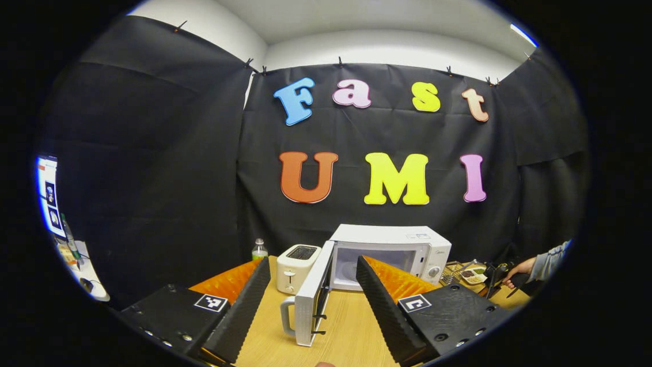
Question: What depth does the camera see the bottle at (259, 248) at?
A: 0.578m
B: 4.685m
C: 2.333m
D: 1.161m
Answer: A

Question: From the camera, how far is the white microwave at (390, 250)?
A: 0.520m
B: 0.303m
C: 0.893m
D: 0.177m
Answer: A

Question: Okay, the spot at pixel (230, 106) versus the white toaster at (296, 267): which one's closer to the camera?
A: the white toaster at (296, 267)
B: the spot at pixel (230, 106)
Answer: A

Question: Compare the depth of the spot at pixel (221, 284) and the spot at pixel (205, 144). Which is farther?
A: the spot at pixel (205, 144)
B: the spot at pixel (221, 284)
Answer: A

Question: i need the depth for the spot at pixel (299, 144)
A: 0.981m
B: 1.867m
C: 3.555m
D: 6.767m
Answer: A

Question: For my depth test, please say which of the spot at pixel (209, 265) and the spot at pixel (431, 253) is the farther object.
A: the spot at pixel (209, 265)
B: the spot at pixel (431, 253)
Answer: A

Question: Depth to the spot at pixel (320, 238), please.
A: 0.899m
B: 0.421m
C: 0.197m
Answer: A

